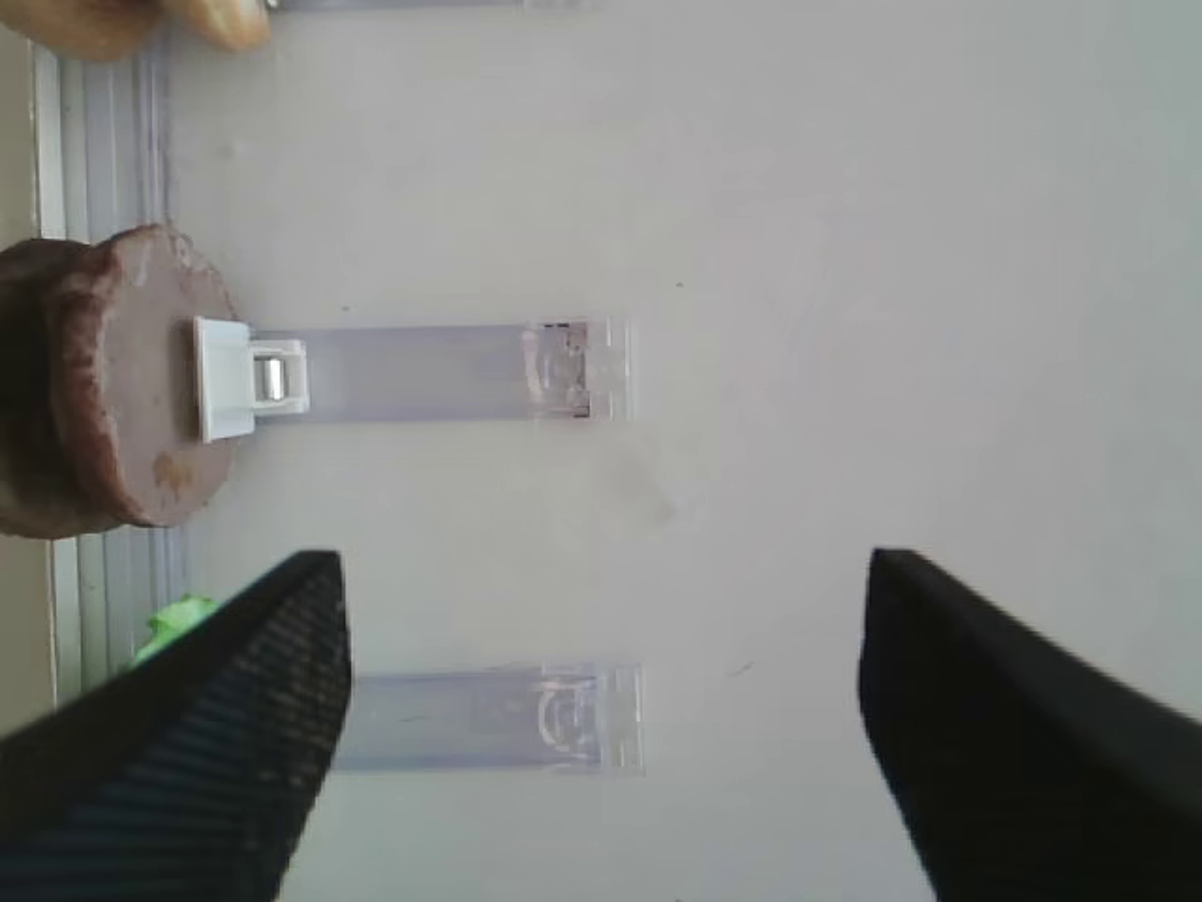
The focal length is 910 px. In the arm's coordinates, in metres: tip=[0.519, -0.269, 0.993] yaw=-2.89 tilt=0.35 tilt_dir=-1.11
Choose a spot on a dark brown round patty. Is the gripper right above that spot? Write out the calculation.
Dark brown round patty: at (119, 314)
Going straight down, the gripper lands at: (642, 472)
Offset right in the picture ≈ -0.138 m
Offset up in the picture ≈ 0.048 m
Picture right, in the arm's axes = (cos(yaw), sin(yaw)) = (cos(-2.89), sin(-2.89)) = (-0.969, -0.249)
Picture up, in the arm's axes = (-sin(yaw), cos(yaw)) = (0.249, -0.969)
Move = offset right · picture right + offset up · picture up = -0.138 · (-0.969, -0.249) + 0.048 · (0.249, -0.969) = (0.146, -0.012) m
New position = tip + move = (0.519, -0.269) + (0.146, -0.012) = (0.665, -0.281) m
Length of the move = √(0.146² + (-0.012)²) = 0.146 m
Lined up (within 0.02 m)? 0.146 ≥ 0.02, so no
